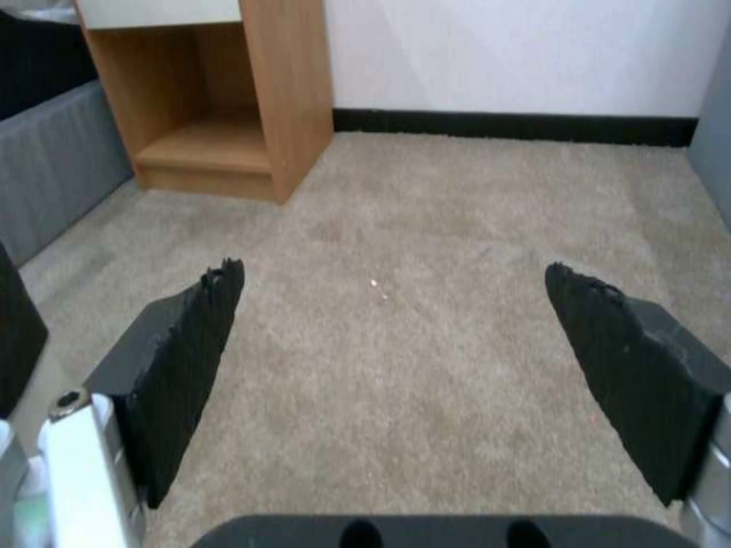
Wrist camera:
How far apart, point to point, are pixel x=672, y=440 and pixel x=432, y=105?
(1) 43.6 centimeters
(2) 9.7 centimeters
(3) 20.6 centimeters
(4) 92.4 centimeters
4
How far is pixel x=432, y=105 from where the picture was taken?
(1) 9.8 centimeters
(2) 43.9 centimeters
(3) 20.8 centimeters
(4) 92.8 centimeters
4
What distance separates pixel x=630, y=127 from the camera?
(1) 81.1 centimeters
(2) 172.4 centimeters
1
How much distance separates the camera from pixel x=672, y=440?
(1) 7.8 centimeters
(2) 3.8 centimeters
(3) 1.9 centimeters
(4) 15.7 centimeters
1
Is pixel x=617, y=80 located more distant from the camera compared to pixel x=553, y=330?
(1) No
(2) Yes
2
